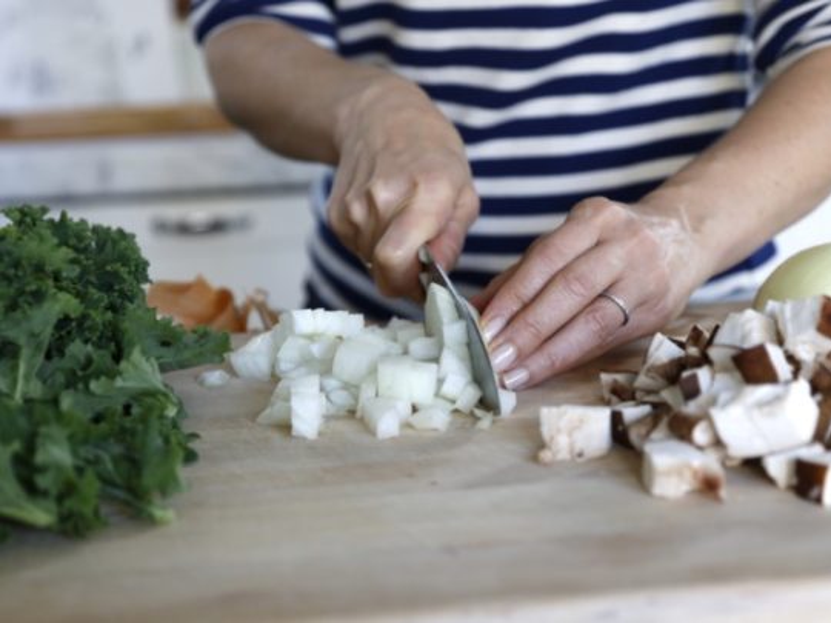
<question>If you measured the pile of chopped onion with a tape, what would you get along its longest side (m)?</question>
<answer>The longest measurement of the pile of chopped onion is around 0.173 meters.</answer>
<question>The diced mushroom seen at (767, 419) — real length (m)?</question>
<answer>The estimate for the length of the diced mushroom seen at (767, 419) is 0.055 meters.</answer>
